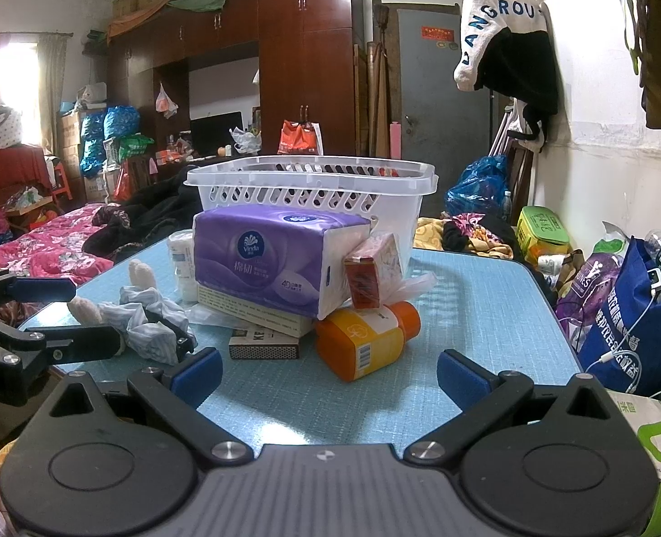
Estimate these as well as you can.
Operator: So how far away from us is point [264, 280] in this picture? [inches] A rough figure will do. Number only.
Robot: 9
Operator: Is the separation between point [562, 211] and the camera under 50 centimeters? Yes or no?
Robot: No.
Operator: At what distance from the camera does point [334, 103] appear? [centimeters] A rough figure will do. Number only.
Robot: 234
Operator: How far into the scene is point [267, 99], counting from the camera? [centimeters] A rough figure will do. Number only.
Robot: 244
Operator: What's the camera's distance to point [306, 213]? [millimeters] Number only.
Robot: 247
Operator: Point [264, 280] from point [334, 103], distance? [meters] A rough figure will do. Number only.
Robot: 2.45
